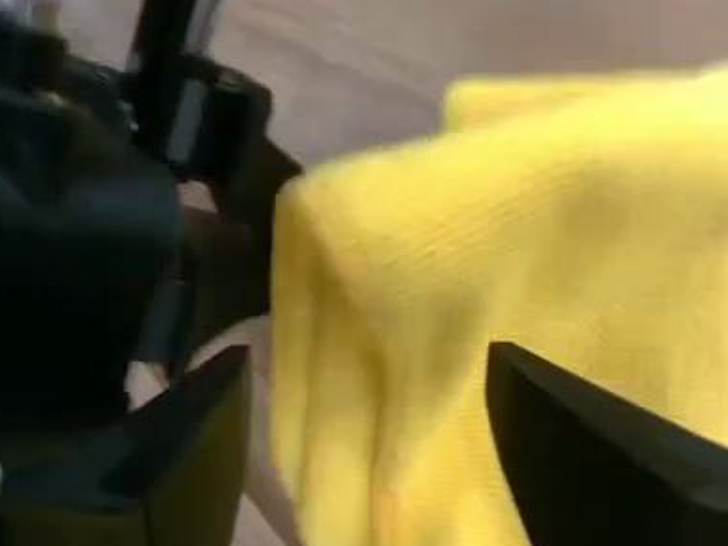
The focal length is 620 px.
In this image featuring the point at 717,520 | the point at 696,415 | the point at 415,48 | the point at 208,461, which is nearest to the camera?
the point at 717,520

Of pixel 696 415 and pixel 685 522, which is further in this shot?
pixel 696 415

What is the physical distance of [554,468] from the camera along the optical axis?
8.5cm

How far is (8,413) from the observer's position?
94 millimetres

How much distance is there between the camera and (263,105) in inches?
6.00

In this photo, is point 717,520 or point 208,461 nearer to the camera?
point 717,520

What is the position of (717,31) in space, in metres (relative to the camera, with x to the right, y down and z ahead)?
(0.088, -0.061, 0.161)

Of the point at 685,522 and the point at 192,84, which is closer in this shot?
the point at 685,522

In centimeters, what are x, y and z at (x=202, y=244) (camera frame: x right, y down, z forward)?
(-4.0, -0.7, 15.0)

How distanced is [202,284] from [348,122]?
0.103 meters

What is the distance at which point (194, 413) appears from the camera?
3.03 inches

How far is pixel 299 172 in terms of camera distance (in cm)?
17.6

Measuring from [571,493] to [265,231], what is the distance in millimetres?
108

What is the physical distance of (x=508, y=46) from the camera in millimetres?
193

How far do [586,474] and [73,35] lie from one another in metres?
0.367

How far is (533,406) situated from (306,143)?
17.0cm

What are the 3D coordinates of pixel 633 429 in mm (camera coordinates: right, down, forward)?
(31, 18, 75)

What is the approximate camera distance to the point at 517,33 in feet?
0.628

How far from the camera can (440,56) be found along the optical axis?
8.13 inches

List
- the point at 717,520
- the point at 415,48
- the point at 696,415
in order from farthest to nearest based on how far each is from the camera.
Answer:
1. the point at 415,48
2. the point at 696,415
3. the point at 717,520

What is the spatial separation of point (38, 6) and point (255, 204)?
1.016 feet

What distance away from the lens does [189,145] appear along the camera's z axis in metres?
0.146
